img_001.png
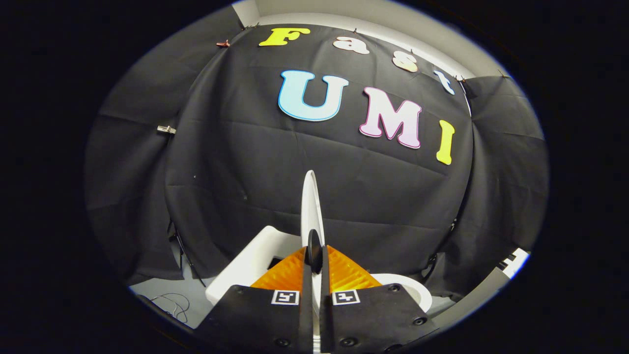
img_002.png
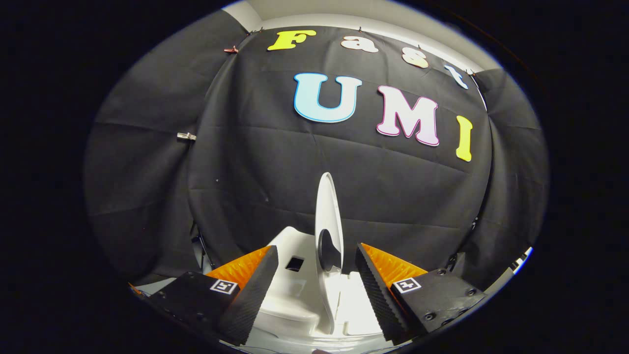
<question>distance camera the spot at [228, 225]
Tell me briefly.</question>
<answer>Around 0.835 m.</answer>
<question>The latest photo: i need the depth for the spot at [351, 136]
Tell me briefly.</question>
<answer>I'd estimate 0.760 m.</answer>
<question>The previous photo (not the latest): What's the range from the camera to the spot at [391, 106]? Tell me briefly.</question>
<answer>It's 0.776 m away.</answer>
